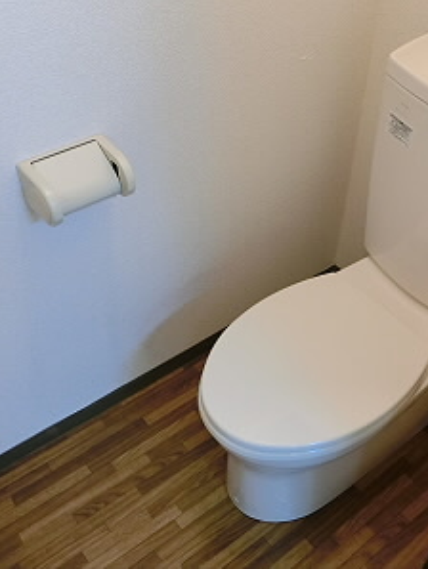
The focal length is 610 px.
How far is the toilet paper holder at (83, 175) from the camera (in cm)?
107.0
